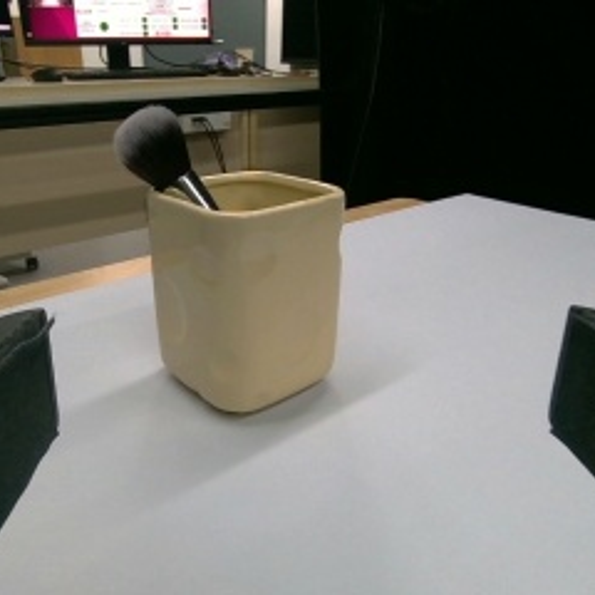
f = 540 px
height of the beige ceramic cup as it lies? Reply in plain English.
It stands 0.110 m high.
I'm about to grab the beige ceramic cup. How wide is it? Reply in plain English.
Around 0.097 m across.
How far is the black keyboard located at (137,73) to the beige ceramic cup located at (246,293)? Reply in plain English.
Close to 1.601 m.
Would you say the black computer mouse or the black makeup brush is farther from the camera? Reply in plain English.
The black computer mouse lies farther out.
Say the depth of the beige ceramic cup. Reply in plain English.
It's 0.246 m away.
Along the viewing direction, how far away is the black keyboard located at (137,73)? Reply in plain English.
It's roughly 1.653 m from the lens.
